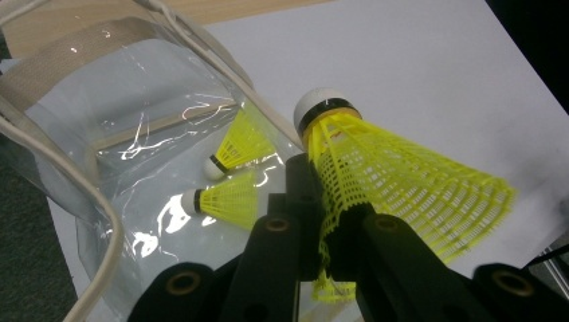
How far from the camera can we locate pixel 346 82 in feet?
1.434

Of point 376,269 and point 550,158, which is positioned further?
point 550,158

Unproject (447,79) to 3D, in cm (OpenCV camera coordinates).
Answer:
(27.9, -14.0, 49.6)

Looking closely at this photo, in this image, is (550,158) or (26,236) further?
(26,236)

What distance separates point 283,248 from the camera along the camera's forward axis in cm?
6.5

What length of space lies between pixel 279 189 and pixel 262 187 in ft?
0.071

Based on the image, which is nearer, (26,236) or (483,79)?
(483,79)

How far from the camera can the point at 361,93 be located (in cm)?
43.8

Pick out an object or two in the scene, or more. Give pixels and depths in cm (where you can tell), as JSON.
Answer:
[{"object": "yellow shuttlecock", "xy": [376, 176], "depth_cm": 9.2}, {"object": "clear bag", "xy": [136, 109]}]

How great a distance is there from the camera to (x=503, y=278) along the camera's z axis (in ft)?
0.190

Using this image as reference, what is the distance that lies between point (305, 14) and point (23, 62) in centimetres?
36.8

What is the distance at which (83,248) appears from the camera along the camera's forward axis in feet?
0.932

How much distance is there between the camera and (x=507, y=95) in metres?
0.523

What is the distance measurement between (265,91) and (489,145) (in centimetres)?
37.8

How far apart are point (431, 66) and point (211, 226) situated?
44.2 cm

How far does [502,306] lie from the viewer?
5.2cm

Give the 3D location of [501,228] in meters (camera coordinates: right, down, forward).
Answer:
(0.324, 0.101, 0.432)

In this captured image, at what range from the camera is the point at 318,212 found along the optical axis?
82mm
